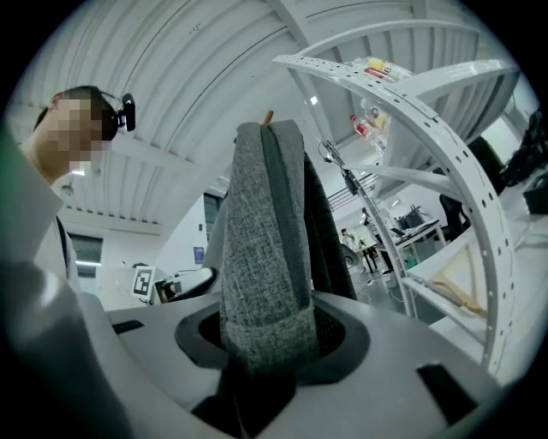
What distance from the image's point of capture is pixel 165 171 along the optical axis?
4.482 ft

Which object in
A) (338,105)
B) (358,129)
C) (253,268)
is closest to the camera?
(253,268)

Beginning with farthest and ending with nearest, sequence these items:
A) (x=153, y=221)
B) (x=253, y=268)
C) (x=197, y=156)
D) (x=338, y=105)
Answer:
(x=153, y=221) > (x=197, y=156) > (x=338, y=105) > (x=253, y=268)

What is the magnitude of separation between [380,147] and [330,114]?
341 millimetres

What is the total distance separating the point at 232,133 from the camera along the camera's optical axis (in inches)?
50.63

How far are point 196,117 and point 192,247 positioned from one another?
274.3 centimetres

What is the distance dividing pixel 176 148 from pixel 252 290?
1811 millimetres

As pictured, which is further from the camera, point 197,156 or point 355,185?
point 197,156

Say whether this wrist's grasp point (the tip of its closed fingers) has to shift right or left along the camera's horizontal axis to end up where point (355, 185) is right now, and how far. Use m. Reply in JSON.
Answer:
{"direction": "right", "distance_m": 0.409}

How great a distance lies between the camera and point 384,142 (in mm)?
282

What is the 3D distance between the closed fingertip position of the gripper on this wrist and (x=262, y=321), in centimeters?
4.6

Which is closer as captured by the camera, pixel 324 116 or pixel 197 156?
pixel 324 116

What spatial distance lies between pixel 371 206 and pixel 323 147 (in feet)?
1.51

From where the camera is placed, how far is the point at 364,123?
0.33 m

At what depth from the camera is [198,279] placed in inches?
7.09

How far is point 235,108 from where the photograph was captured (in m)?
1.07

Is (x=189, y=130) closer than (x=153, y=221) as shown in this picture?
Yes

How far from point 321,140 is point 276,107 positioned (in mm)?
919

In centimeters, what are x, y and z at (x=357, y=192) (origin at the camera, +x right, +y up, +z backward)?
(41.3, 13.3, -57.7)

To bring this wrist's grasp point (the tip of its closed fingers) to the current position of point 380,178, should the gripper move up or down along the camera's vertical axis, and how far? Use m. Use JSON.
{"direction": "up", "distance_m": 0.196}

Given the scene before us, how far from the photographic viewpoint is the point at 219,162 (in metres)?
1.51

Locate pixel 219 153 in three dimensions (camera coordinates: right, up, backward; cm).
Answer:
(-67.8, 80.4, -142.9)

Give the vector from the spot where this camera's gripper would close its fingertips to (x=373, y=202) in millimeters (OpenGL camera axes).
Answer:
(487, 133, -431)

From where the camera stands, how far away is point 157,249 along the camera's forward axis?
2143 mm

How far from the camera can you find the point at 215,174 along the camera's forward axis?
161.1 centimetres

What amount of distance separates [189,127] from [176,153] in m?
0.37

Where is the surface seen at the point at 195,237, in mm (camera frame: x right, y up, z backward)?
(-1998, -474, -2967)
